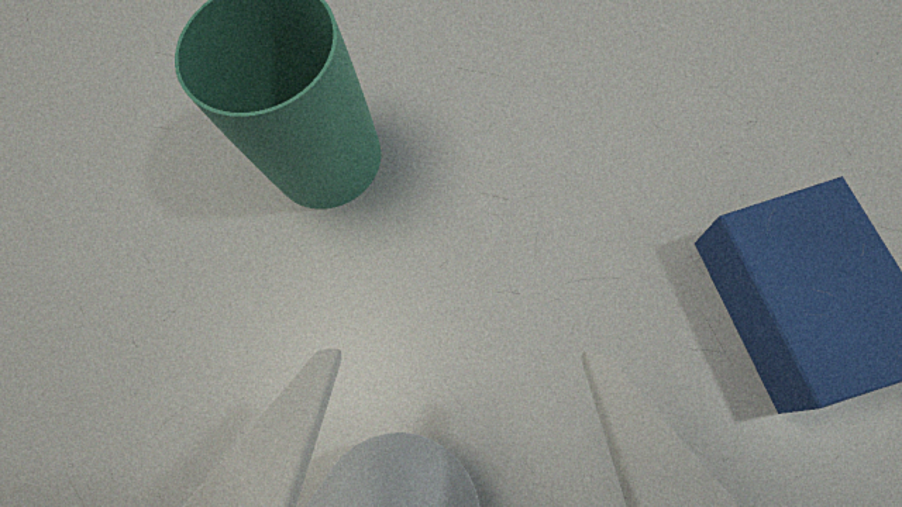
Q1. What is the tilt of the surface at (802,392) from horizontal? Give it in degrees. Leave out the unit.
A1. 89

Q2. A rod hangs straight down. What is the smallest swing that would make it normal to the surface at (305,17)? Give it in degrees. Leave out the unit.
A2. 89

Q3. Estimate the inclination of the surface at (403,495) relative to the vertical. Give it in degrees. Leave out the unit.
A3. 65

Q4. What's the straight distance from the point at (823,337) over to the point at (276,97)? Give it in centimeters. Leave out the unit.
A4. 23.2

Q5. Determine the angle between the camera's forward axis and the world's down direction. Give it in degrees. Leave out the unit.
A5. 20

